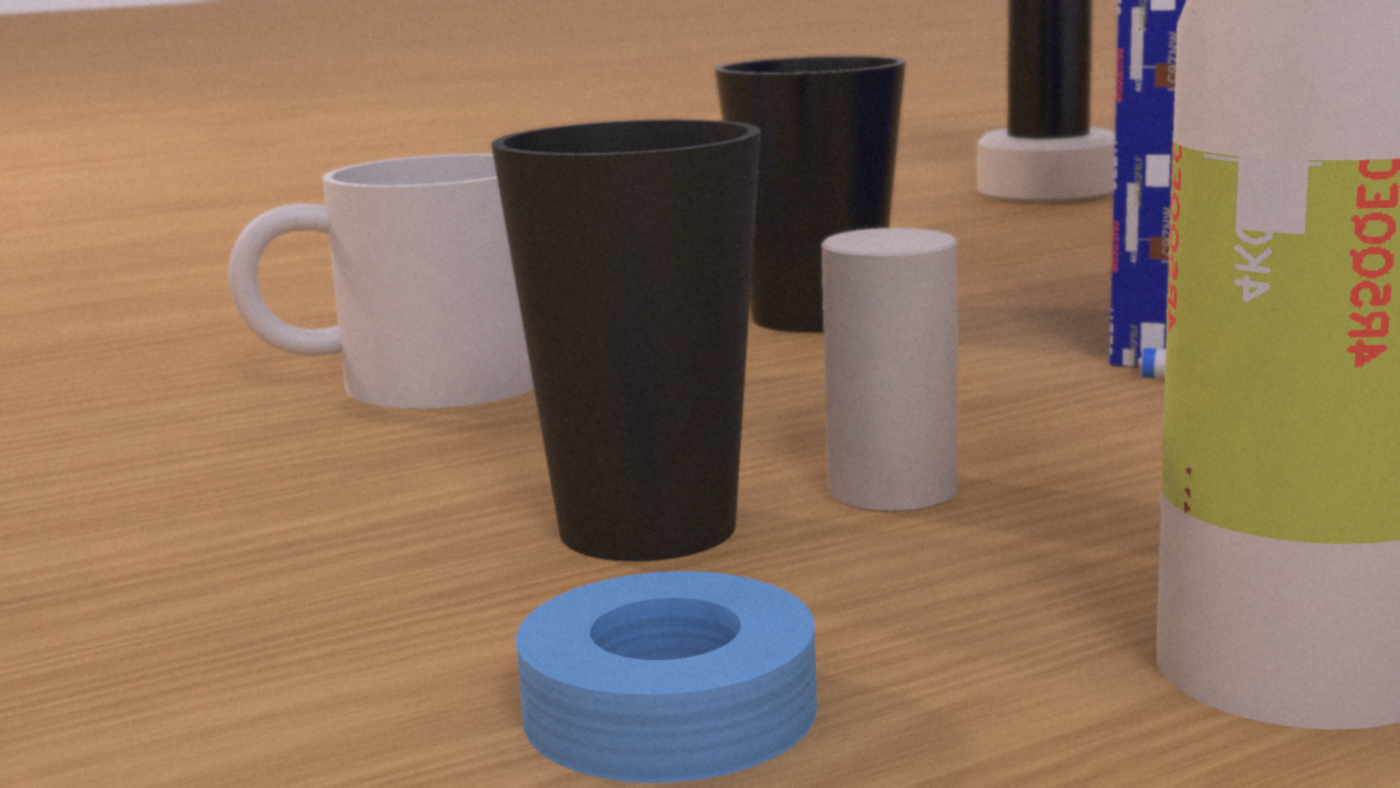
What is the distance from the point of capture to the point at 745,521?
46.8 cm

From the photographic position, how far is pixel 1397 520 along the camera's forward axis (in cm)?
32.5

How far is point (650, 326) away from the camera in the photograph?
41.8 centimetres

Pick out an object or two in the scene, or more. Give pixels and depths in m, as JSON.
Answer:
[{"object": "cylinder", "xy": [890, 368], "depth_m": 0.458}]

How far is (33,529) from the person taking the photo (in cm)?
48.7

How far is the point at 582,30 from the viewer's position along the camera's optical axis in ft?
8.687

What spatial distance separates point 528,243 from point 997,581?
0.145 metres

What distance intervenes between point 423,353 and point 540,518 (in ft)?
0.430

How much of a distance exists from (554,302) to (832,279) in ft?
0.274

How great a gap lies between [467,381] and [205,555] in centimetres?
15.0

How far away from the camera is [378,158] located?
1255mm

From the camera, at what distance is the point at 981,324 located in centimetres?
67.6

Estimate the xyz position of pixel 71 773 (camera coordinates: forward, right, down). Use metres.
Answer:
(0.343, -0.129, 0.078)

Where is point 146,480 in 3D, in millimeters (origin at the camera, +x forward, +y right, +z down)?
(527, -175, 27)

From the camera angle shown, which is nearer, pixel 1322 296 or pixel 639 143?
pixel 1322 296

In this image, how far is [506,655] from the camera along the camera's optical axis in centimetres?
38.9

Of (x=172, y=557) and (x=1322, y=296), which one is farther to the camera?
(x=172, y=557)

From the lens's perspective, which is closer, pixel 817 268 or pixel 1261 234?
pixel 1261 234
